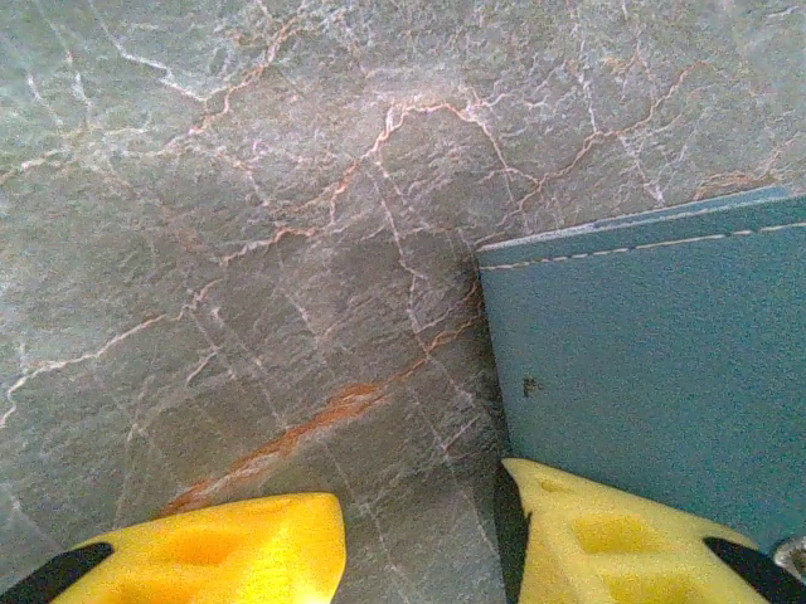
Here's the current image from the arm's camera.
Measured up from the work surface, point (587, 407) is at one inch.
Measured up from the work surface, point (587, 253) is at one inch.
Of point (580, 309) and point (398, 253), point (580, 309) is higher.
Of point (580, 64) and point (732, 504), point (732, 504) is higher.
